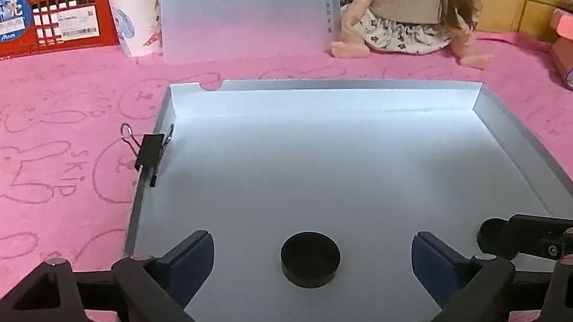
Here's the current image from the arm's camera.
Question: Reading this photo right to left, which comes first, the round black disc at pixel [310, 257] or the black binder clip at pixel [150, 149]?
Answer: the round black disc

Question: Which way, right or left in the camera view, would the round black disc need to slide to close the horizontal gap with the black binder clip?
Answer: left

